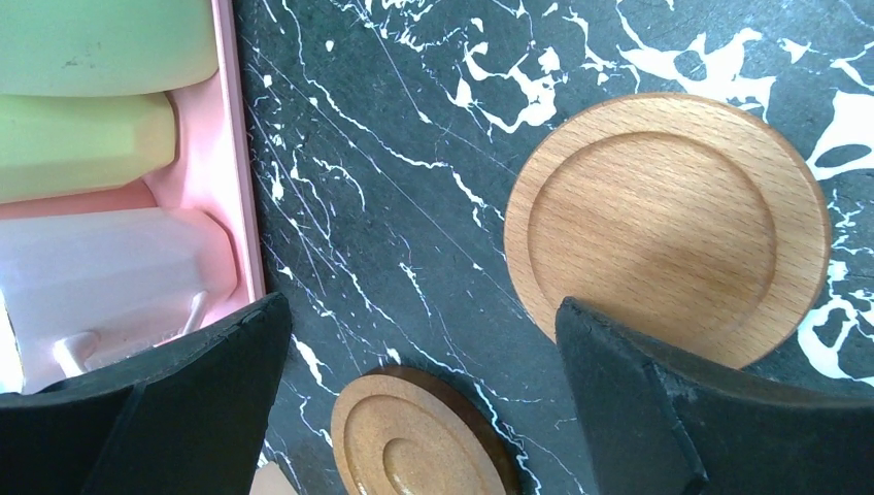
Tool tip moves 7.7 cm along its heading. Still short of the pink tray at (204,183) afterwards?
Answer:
yes
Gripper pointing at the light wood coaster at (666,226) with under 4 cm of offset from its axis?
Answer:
no
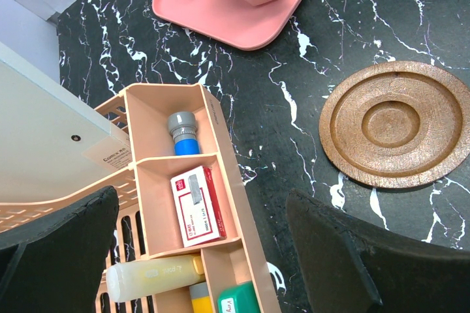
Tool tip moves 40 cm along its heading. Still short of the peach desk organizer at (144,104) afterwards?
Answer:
no
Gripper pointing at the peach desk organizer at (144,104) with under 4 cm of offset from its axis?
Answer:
no
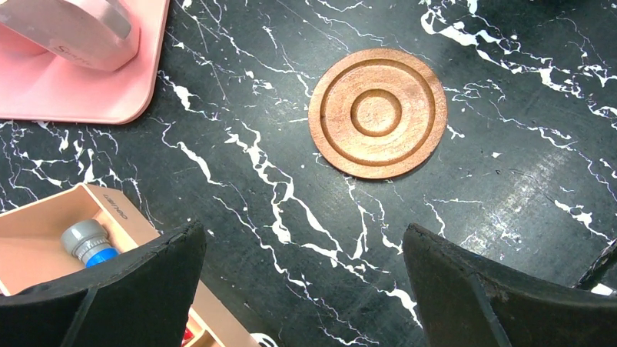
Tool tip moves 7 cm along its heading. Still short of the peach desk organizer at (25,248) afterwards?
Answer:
no
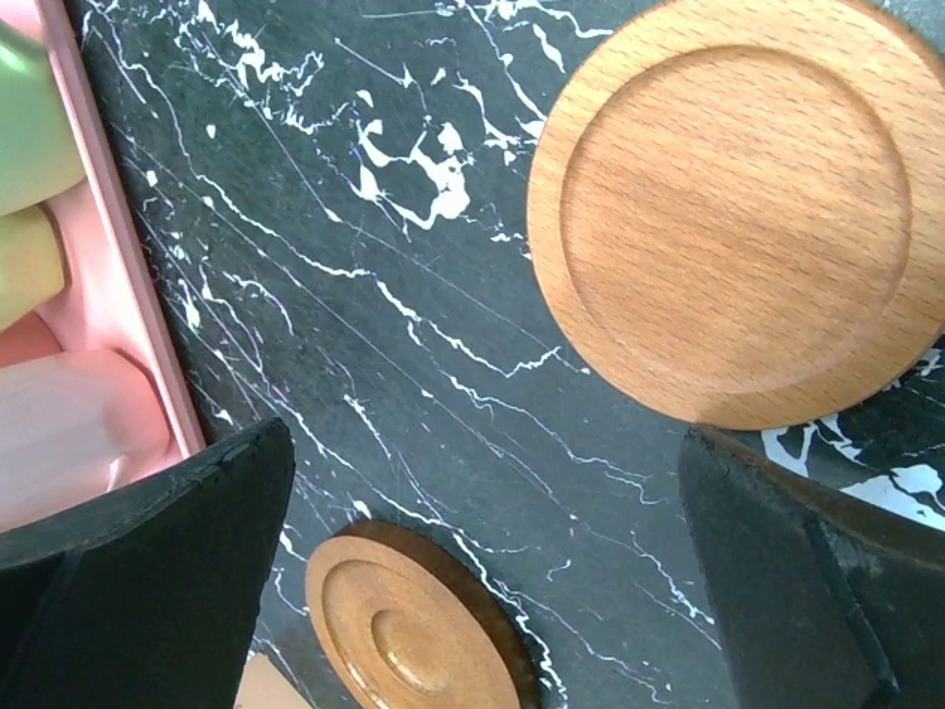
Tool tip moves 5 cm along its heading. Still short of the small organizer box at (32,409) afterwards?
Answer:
yes
